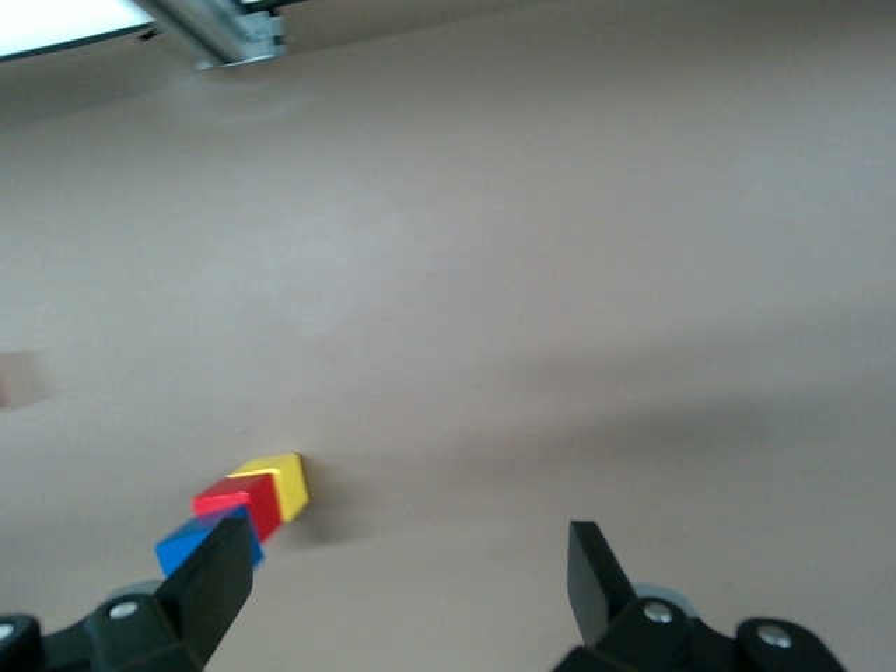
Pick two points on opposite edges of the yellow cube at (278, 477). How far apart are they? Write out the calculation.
Physical size ≈ 6.2 cm
Endpoints: (256, 459), (307, 501)
Apparent size = √((307 - 256)² + (501 - 459)²) = 66 px
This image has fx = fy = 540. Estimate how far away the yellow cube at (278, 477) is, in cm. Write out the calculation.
Depth = focal length · physical size / apparent size = 540 · 6.2 / 66 = 50.7 cm
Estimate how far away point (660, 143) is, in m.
0.471
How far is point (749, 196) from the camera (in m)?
0.467
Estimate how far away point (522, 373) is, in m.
0.498
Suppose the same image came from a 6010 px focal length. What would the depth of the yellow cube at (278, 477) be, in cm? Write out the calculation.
Depth = focal length · physical size / apparent size = 6010 · 6.2 / 66 = 564.6 cm
